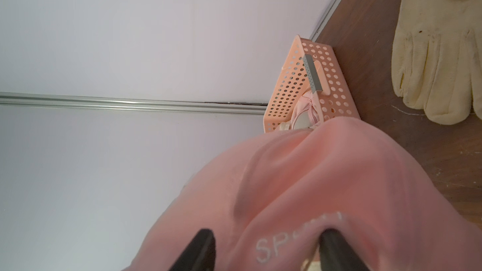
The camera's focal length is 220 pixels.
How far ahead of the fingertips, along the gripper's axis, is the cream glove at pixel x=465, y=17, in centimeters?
In the pointing direction, the distance still to close between the jaws and the cream glove at pixel x=465, y=17 is 17.3 cm.
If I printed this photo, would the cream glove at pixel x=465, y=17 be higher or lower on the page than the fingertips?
In the photo, the cream glove at pixel x=465, y=17 appears higher than the fingertips.
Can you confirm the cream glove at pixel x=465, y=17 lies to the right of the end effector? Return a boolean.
true
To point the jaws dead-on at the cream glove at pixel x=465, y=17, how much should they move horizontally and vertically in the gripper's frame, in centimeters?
In the gripper's frame, pointing the fingers straight at the cream glove at pixel x=465, y=17 calls for a shift of 20.2 cm to the right and 7.0 cm up.
